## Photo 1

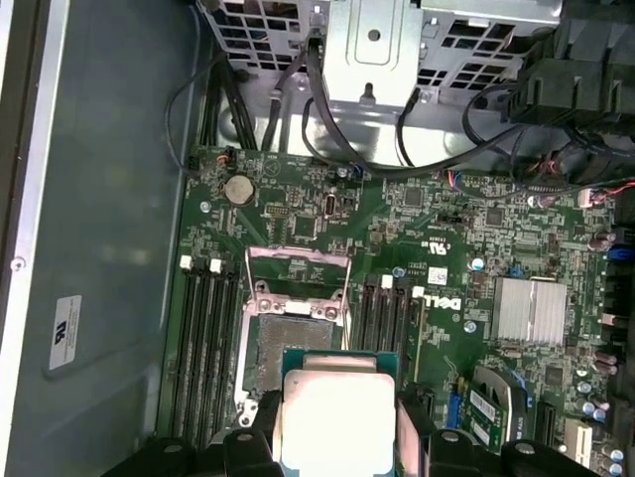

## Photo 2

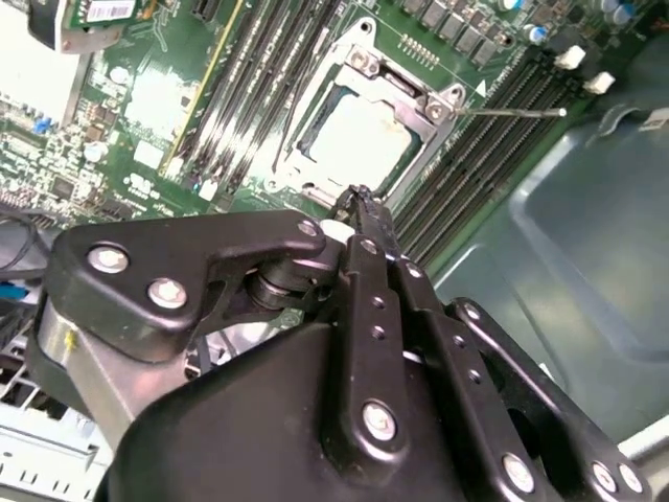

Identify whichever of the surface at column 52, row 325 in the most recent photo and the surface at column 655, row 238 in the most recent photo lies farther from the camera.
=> Looking at the surface at column 52, row 325 in the most recent photo and the surface at column 655, row 238 in the most recent photo, the one further back is the surface at column 655, row 238 in the most recent photo.
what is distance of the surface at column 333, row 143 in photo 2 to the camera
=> The photo places the surface at column 333, row 143 in photo 2 at a depth of 22.0 centimetres.
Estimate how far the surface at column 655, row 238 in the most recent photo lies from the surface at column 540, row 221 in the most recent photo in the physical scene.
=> The direct distance between the surface at column 540, row 221 in the most recent photo and the surface at column 655, row 238 in the most recent photo works out to 6.2 centimetres.
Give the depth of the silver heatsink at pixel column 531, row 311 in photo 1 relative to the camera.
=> The camera sees the silver heatsink at pixel column 531, row 311 in photo 1 at a depth of 26.5 centimetres.
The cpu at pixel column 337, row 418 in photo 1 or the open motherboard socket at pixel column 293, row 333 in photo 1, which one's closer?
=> When the open motherboard socket at pixel column 293, row 333 in photo 1 and the cpu at pixel column 337, row 418 in photo 1 are compared by distance to the camera, the closer is the cpu.
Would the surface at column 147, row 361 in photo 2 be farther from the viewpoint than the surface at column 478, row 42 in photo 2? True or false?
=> false
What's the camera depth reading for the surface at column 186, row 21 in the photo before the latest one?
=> The range from the camera to the surface at column 186, row 21 in the photo before the latest one is 25.7 centimetres.
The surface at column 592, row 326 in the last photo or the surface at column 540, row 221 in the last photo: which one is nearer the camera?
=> Between the surface at column 592, row 326 in the last photo and the surface at column 540, row 221 in the last photo, the one closer to the camera is the surface at column 592, row 326 in the last photo.
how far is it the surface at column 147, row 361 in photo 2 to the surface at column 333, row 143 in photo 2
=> Between the surface at column 147, row 361 in photo 2 and the surface at column 333, row 143 in photo 2, the distance is 16.9 centimetres.
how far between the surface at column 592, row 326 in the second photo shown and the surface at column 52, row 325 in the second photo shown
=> The distance from the surface at column 592, row 326 in the second photo shown to the surface at column 52, row 325 in the second photo shown is 17.6 centimetres.
